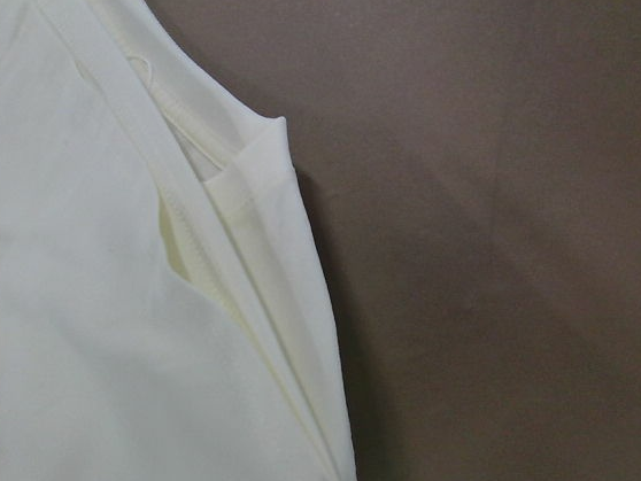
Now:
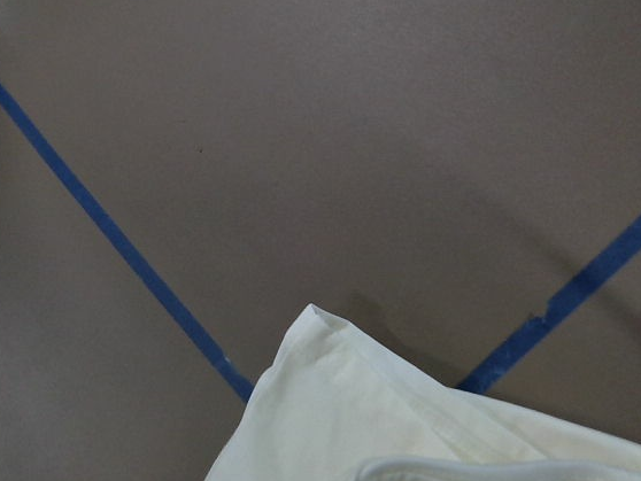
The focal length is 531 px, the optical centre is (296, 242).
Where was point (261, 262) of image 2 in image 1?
out of view
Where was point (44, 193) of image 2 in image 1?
out of view
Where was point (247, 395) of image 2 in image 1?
out of view
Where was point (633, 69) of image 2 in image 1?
out of view
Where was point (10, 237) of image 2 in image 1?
out of view
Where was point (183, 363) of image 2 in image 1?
out of view
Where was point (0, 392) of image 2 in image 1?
out of view
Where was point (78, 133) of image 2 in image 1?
out of view
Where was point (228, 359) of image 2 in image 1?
out of view
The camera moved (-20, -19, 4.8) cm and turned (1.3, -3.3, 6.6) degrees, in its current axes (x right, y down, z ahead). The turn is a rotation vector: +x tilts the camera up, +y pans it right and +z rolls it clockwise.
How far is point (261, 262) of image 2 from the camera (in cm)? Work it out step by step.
Same point in image 1: out of view, so can't triangulate
Estimated depth ~ 28.4 cm
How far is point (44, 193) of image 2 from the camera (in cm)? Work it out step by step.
Same point in image 1: out of view, so can't triangulate
Estimated depth ~ 33.9 cm
